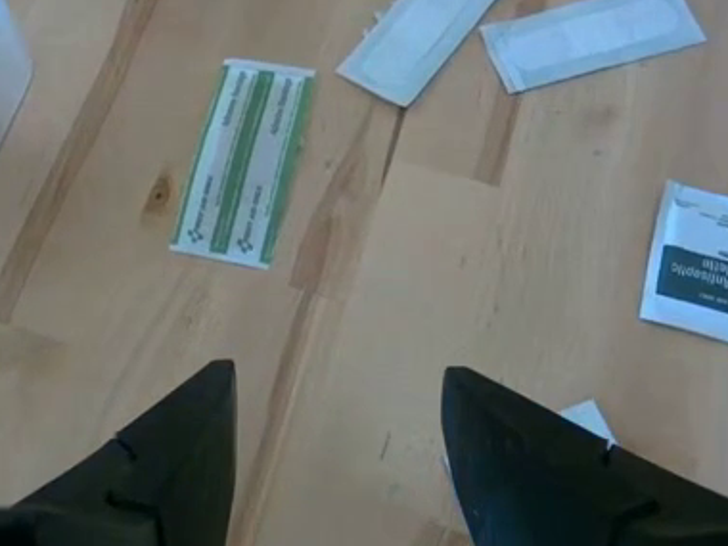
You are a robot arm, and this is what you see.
### hey which is further back, point column 704, row 456 or point column 380, row 6
point column 380, row 6

### Which sits closer to the camera, point column 564, row 22 or point column 110, row 422, in this frame?
point column 110, row 422

### Give me the depth of the greenish strip at column 244, row 186. I need it in metres.
0.243

### How far does point column 58, row 407 lie from the point of view of this shot, in metres?
0.211

